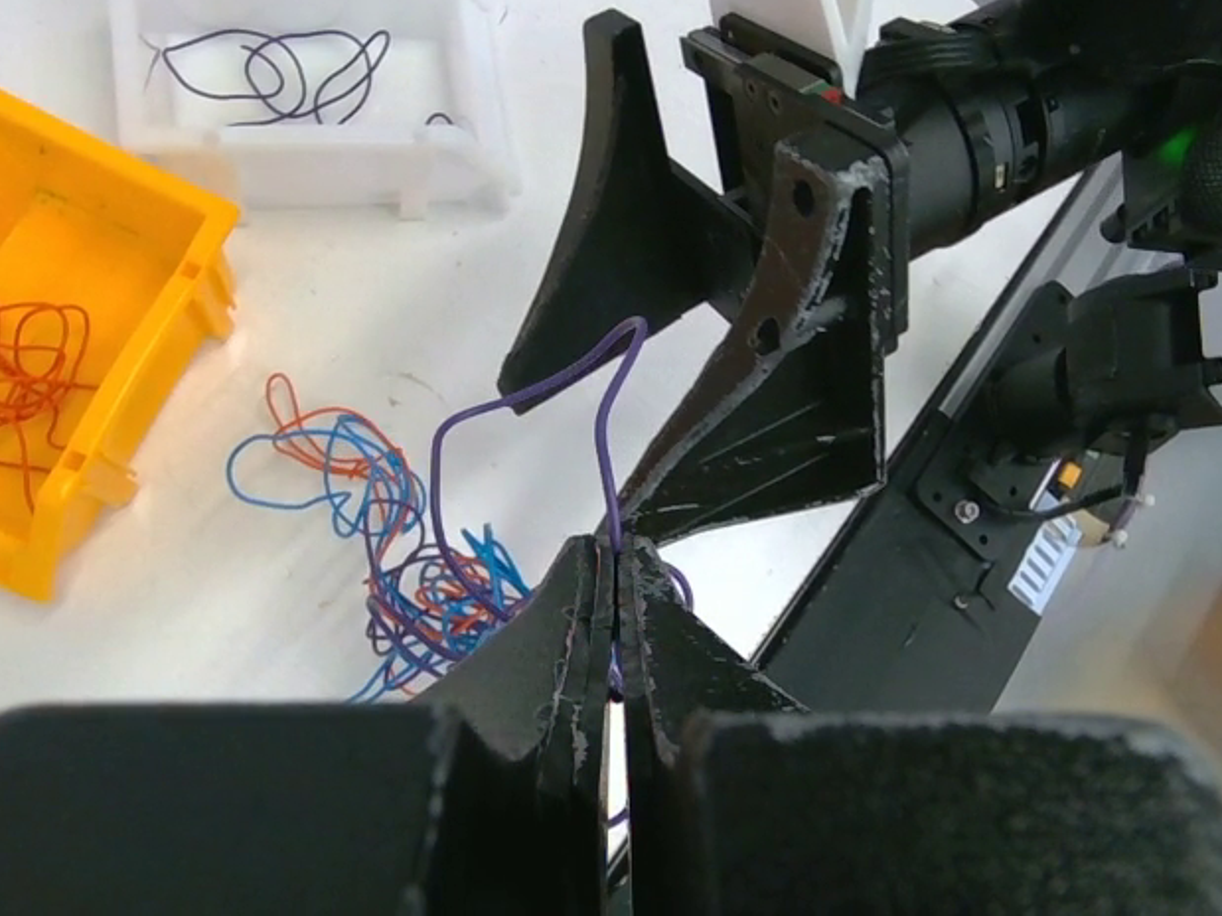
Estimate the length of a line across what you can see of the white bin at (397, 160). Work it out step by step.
True size ≈ 18.0 cm
Edge pixels: (117, 92), (500, 92)
Size in pixels = 500 - 117 = 383 px
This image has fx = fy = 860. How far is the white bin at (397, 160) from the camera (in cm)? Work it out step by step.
Depth = focal length * true size / size in pixels = 860 * 18.0 / 383 = 40.4 cm
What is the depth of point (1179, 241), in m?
0.241
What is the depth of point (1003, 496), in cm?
51.8
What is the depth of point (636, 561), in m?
0.129
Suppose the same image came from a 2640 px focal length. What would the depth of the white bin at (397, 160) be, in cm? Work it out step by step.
Depth = focal length * true size / size in pixels = 2640 * 18.0 / 383 = 124.1 cm
